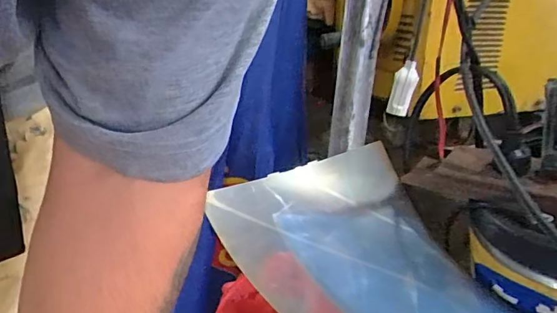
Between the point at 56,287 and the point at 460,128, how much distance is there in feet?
2.298

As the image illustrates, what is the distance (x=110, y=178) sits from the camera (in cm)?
23.9

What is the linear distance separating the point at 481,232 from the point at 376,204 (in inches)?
5.33

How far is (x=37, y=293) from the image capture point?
0.248m

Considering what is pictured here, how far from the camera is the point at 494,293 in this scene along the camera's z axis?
527 mm

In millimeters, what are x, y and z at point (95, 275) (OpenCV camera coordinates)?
(-96, 63, 236)

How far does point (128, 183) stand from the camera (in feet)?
0.777

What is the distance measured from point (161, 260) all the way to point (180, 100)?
0.086 m

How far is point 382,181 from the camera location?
0.610 metres

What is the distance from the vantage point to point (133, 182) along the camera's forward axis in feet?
0.776

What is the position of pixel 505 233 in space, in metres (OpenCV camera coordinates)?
(0.249, 0.084, 0.494)

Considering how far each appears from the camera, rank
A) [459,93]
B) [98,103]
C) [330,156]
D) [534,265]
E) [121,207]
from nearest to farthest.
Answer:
[98,103]
[121,207]
[534,265]
[330,156]
[459,93]

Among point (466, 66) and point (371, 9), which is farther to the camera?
point (371, 9)

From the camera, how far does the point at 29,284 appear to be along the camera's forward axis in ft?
0.838

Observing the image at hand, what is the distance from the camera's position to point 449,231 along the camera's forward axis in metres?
0.580

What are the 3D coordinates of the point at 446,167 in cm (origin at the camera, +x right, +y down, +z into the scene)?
(21.0, 1.4, 56.6)

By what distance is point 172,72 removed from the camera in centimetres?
20.4

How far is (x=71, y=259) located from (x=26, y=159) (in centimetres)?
17.6

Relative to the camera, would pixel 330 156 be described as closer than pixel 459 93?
Yes

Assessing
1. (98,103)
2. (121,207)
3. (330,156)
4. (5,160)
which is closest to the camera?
(98,103)

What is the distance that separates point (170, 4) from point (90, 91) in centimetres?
5.7

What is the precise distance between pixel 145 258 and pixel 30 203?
19.5 cm

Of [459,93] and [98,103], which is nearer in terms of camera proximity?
[98,103]
